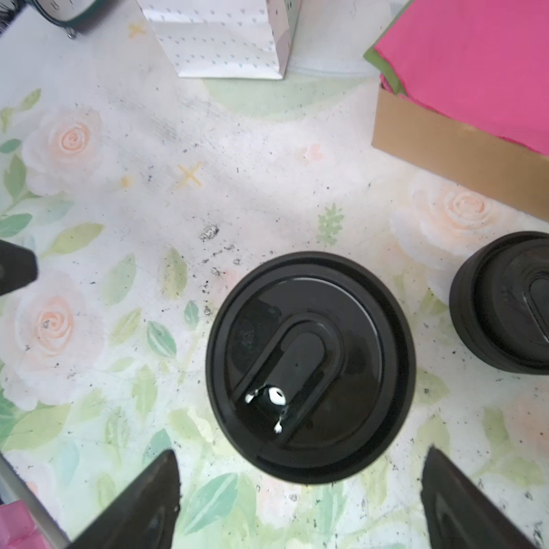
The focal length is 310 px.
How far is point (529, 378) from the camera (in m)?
0.217
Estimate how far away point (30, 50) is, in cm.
34.4
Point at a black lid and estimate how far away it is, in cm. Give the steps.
Position in the image: (310, 361)
Endpoints: (207, 367), (414, 367)
Apparent span = 414 - 207 = 207 px
Actual span ~ 8.1 cm
Depth = focal length * actual span / apparent span = 310 * 8.1 / 207 = 12.1 cm
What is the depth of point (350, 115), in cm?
27.6
